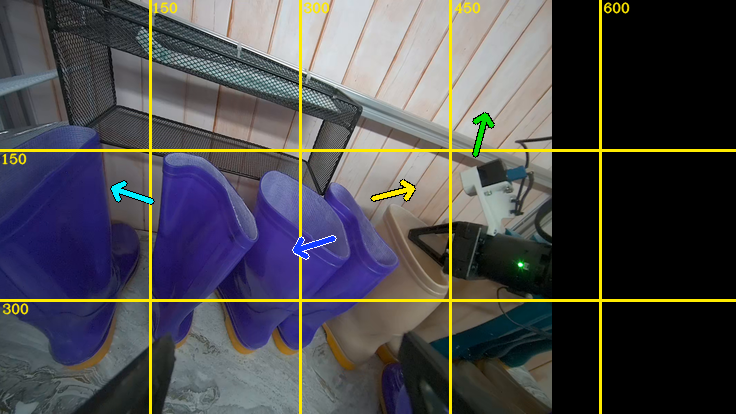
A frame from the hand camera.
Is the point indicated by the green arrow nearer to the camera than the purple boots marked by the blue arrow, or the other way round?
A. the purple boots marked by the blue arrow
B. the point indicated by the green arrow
A.
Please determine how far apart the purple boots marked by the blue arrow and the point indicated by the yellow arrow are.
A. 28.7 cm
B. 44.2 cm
B.
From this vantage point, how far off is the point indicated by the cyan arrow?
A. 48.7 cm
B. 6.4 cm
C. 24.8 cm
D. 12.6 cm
A.
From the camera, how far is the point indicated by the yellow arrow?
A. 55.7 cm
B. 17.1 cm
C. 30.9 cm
A.
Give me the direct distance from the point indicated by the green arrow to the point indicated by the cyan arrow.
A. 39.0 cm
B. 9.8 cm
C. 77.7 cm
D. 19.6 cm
C.
